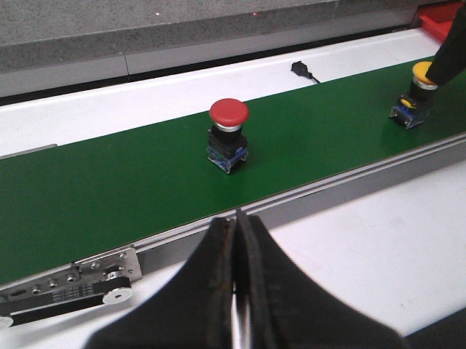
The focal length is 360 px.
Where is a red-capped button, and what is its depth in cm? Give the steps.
Position in the image: (228, 112)
Edge pixels: (210, 112), (248, 112)
Span in pixels = 248 - 210 = 38 px
True span: about 3.5 cm
Distance = focal length * true span / span in pixels = 360 * 3.5 / 38 = 33.2 cm
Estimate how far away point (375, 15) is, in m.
0.69
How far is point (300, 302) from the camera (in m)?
0.07
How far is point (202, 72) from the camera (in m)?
0.62
